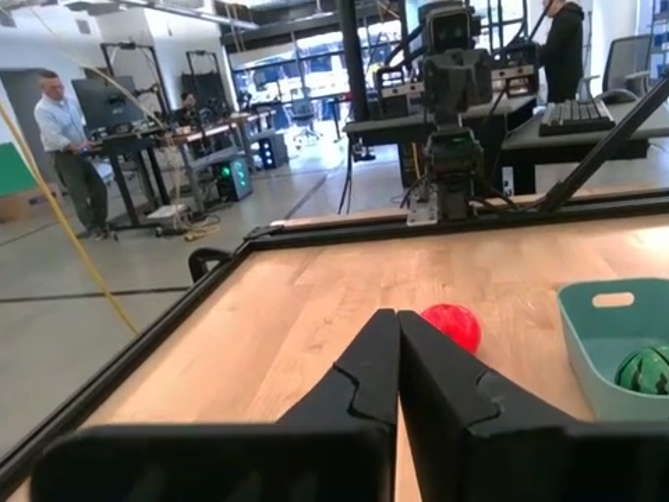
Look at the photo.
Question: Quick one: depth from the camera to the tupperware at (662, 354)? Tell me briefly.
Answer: Estimated at 29 centimetres.

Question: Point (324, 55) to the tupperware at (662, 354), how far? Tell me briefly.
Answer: About 505 centimetres apart.

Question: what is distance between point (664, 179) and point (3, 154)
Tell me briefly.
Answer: I get 661 centimetres.

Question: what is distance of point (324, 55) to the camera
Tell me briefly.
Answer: Point (324, 55) sits about 484 centimetres away.

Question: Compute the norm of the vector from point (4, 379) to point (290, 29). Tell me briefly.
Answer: Just about 420 centimetres.

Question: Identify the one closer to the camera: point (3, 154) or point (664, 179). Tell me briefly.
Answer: Point (664, 179).

